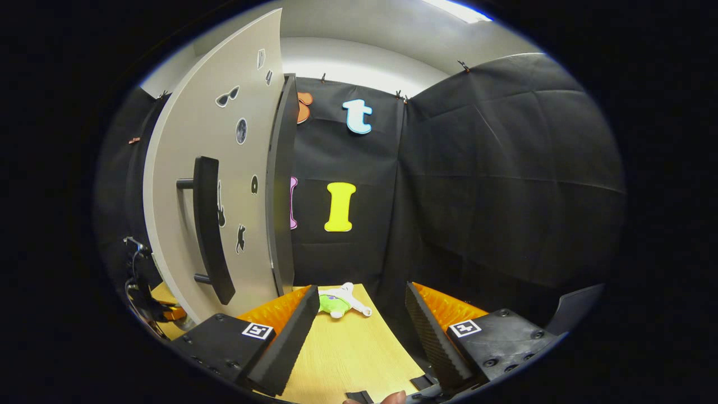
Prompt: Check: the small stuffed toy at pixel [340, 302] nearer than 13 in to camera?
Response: no

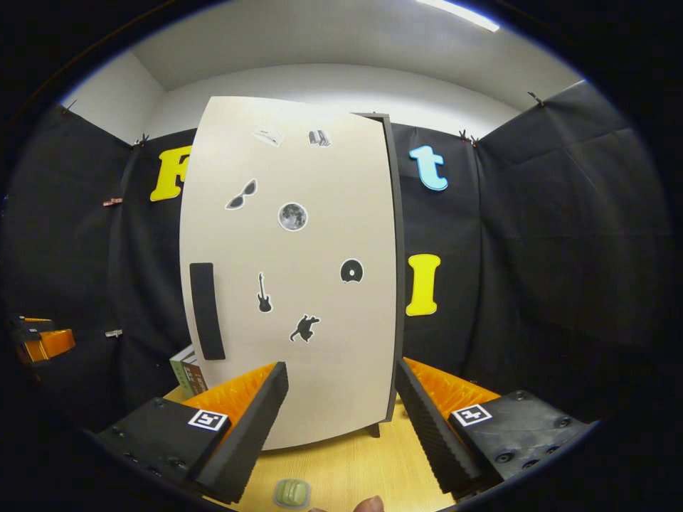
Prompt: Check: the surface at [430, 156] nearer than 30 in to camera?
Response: no

